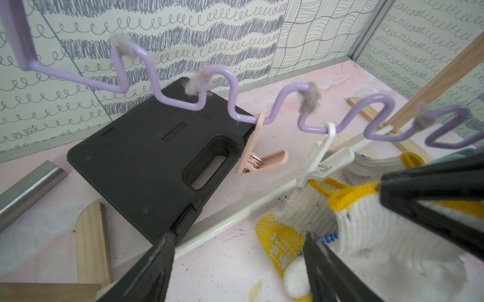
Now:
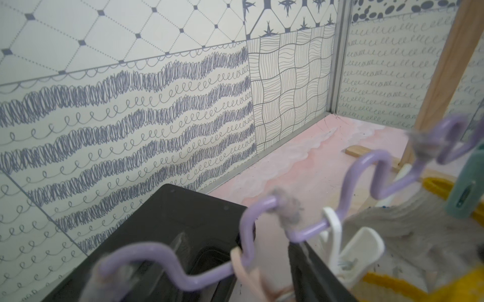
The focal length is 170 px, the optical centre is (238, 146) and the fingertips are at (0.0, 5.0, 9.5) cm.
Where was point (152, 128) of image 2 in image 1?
[181, 11]
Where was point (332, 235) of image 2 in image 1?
[326, 140]
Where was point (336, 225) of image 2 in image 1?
[332, 134]
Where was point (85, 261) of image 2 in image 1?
[110, 123]
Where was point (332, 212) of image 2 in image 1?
[333, 125]
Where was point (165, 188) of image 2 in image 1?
[184, 81]
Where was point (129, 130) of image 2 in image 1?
[159, 5]
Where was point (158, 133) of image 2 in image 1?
[186, 19]
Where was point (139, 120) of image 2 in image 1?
out of view
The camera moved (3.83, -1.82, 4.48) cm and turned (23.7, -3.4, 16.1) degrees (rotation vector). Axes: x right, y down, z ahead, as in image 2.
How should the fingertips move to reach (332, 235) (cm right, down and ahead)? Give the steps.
In image 1: (326, 140)
Lens distortion: small, but non-square pixels can throw off triangulation
Estimated depth: about 8.1 cm
Right of the camera: about 4.5 cm
Down from the camera: about 4.0 cm
Offset = (right, down, depth) - fingertips = (4.5, 4.0, 8.1) - (0.0, 5.0, 9.5) = (4.5, -1.0, -1.4) cm
Would closing now pinch that exact spot? maybe
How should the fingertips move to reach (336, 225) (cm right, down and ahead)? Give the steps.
In image 1: (332, 134)
Lens distortion: small, but non-square pixels can throw off triangulation
Estimated depth: about 8.0 cm
Right of the camera: about 4.6 cm
Down from the camera: about 3.5 cm
Offset = (right, down, depth) - fingertips = (4.6, 3.5, 8.0) - (0.0, 5.0, 9.5) = (4.6, -1.5, -1.5) cm
Would closing now pinch that exact spot? no
